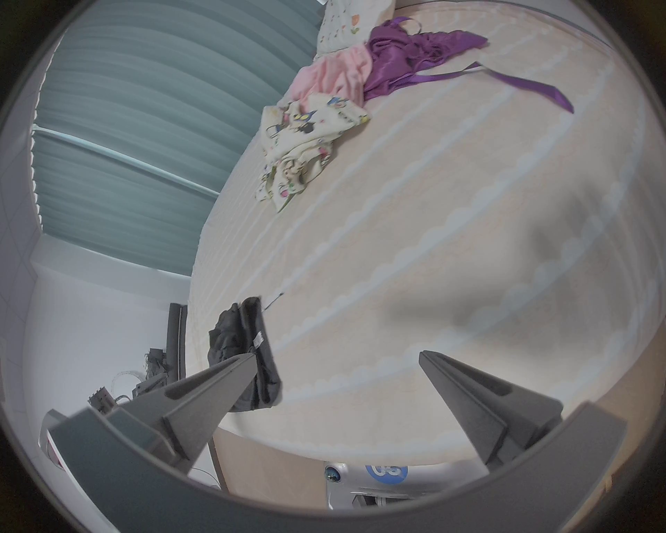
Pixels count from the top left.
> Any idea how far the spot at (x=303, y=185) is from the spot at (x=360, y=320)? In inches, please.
~9.7 inches
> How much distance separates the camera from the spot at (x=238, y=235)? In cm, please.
~51.3 centimetres
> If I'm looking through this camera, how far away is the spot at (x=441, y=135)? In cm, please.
~14.9 centimetres
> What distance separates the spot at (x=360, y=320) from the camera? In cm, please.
~17.1 centimetres
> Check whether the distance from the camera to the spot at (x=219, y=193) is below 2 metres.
yes
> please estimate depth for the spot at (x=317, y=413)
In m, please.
~0.174 metres
